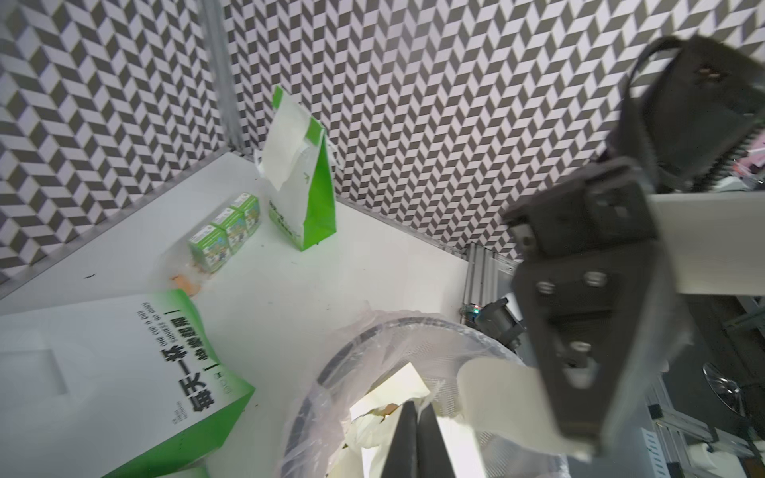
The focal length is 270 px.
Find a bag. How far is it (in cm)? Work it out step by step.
Position in the image: (296, 168)
Edges: (293, 100), (299, 249)
Apparent span = √((299 − 293)² + (249 − 100)²) = 149 px
True span ≈ 26.6 cm
Depth = focal length × true span / apparent span = 270 × 26.6 / 149 = 48.2 cm
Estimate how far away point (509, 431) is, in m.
0.103
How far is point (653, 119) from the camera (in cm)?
15.3
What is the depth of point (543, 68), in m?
0.488
